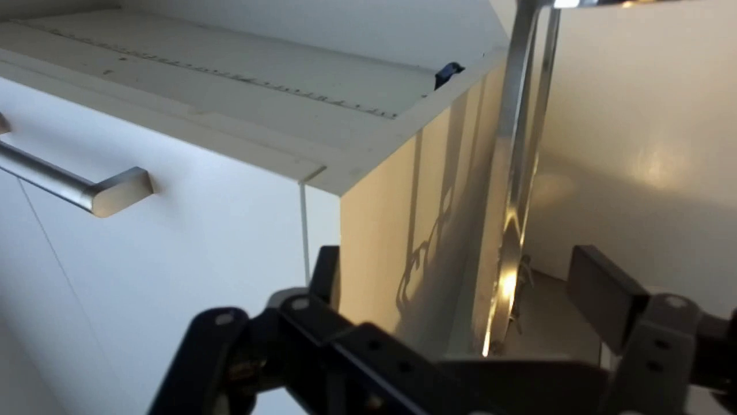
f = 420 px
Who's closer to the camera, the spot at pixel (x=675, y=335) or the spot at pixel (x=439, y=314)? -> The spot at pixel (x=675, y=335)
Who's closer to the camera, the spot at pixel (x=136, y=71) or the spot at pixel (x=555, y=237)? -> The spot at pixel (x=136, y=71)
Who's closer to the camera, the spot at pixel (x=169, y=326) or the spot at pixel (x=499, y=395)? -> The spot at pixel (x=499, y=395)
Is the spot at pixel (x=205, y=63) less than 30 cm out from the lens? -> No
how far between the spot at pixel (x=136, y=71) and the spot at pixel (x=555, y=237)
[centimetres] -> Approx. 47.4 cm
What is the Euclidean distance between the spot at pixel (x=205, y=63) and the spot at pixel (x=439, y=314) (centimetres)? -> Approx. 36.5 cm
